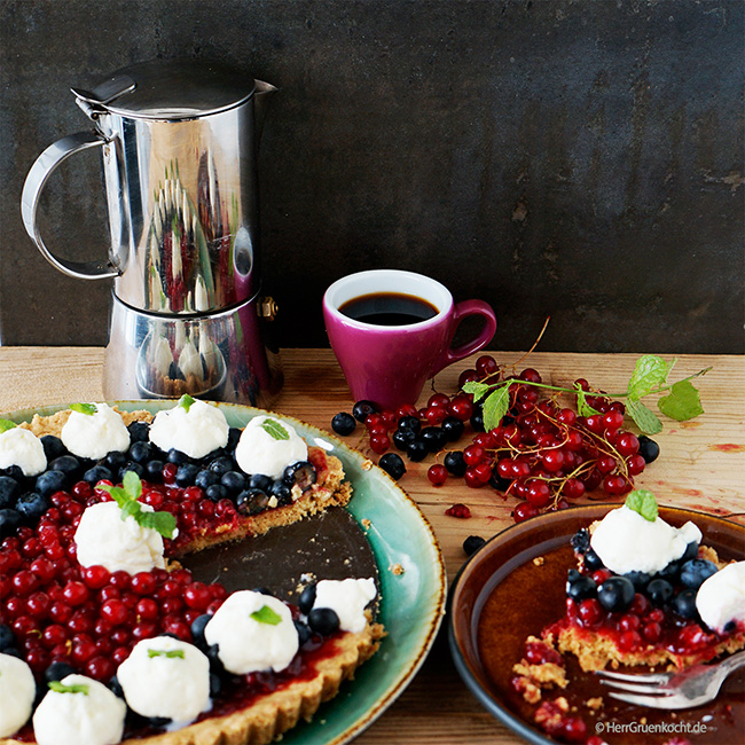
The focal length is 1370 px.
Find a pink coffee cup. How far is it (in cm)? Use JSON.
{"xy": [392, 336], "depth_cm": 71.7}
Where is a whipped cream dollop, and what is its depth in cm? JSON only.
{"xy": [640, 541], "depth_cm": 61.2}
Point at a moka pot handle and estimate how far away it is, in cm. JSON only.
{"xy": [36, 194], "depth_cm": 67.3}
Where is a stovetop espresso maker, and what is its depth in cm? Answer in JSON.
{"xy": [177, 229], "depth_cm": 69.0}
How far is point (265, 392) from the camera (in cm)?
76.1
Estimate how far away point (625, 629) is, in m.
0.60
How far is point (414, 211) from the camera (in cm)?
78.0
